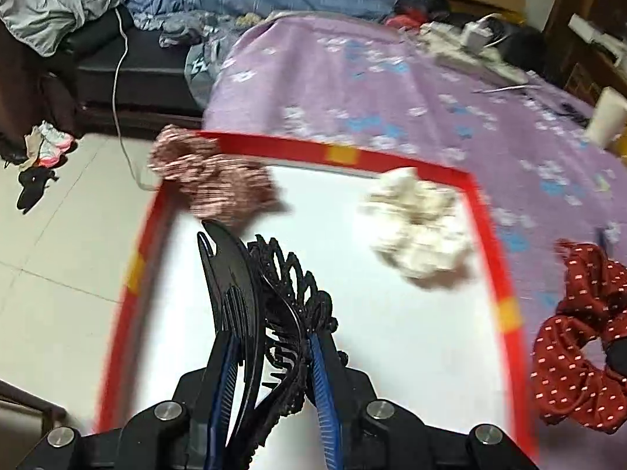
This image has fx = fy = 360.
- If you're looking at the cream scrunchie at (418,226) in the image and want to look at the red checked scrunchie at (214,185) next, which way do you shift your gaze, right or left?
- left
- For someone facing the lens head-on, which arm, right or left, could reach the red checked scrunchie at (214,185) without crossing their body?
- right
